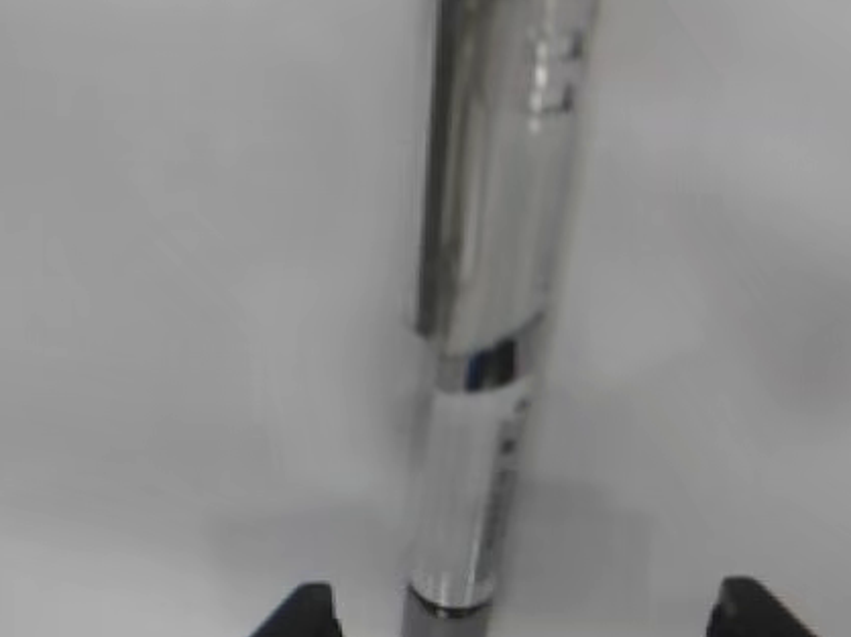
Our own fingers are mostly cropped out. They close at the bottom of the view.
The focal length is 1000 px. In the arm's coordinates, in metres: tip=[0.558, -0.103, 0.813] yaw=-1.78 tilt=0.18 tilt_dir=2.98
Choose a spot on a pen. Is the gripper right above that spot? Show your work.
Pen: at (475, 418)
Where the gripper would land: (516, 522)
Gap right in the picture ≈ -0.005 m
Gap up in the picture ≈ 0.016 m
Picture right, in the arm's axes = (cos(yaw), sin(yaw)) = (cos(-1.78), sin(-1.78)) = (-0.208, -0.978)
Picture up, in the arm's axes = (-sin(yaw), cos(yaw)) = (0.978, -0.208)
Move = gap right × picture right + gap up × picture up = -0.005 × (-0.208, -0.978) + 0.016 × (0.978, -0.208) = (0.017, 0.002) m
Goal = tip + move = (0.558, -0.103) + (0.017, 0.002) = (0.575, -0.101) m
Distance to move = √(0.017² + 0.002²) = 0.017 m
Lined up (within 0.02 m)? 0.017 < 0.02, so yes
